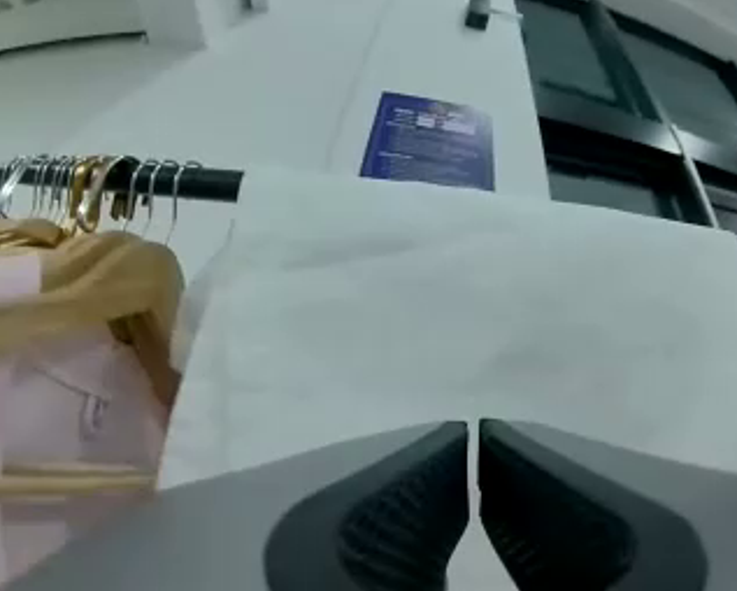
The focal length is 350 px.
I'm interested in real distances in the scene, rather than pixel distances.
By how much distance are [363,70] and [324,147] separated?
326mm

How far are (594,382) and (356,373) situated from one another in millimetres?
134

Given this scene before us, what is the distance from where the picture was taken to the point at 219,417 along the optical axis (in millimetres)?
181

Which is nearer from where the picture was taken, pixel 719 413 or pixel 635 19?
pixel 719 413

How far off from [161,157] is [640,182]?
73.97 inches

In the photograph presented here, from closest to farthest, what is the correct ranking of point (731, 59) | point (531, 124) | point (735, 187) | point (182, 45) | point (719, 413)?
point (719, 413) < point (531, 124) < point (182, 45) < point (735, 187) < point (731, 59)

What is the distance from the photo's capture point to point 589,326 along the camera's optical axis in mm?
186

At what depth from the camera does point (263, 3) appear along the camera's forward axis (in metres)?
1.052

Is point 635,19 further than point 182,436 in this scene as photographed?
Yes

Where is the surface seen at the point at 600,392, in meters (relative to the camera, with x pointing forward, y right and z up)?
(0.172, 0.129, -0.060)

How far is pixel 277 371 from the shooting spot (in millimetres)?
189

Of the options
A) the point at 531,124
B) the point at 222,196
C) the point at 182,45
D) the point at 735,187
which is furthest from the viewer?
the point at 735,187

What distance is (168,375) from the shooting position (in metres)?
0.269

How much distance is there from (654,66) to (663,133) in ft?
4.838

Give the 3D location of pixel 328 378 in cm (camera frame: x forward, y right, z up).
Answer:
(18.7, -2.1, -4.2)

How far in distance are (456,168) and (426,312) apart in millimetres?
637

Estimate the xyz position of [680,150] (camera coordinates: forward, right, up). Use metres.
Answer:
(1.148, 1.449, 0.681)

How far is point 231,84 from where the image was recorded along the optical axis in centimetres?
88.3

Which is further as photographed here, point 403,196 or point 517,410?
point 403,196

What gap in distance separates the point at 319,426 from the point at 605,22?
310.3 cm

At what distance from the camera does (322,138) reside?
78.5 cm

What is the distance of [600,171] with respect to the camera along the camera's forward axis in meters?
1.308

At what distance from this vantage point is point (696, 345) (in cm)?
17.4
